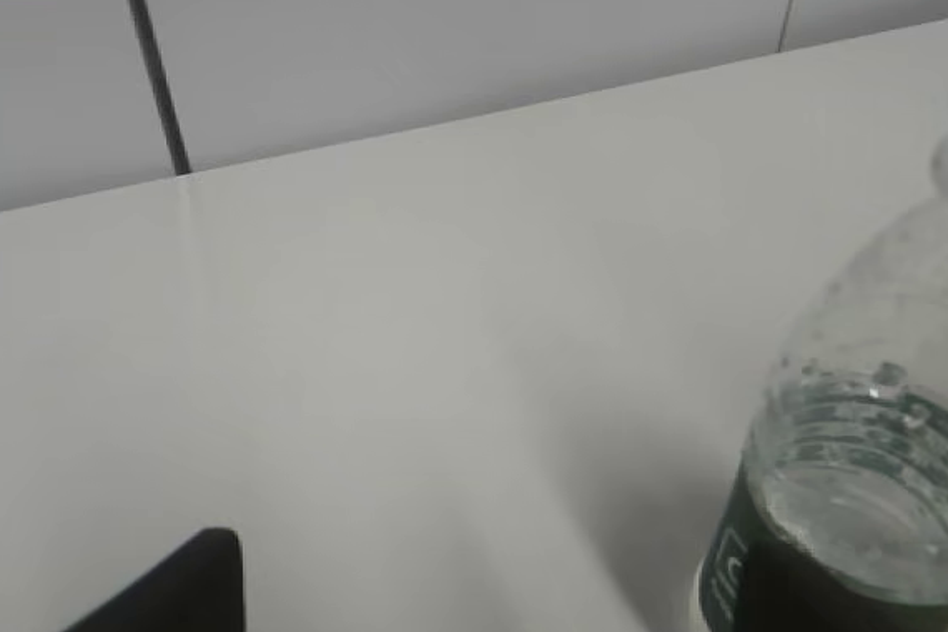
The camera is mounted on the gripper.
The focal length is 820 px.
To center on the bottle @ 883,468, the arm must translate right.
Measured along the approach axis, the fingertips are short of the bottle @ 883,468 by 3.6 cm.
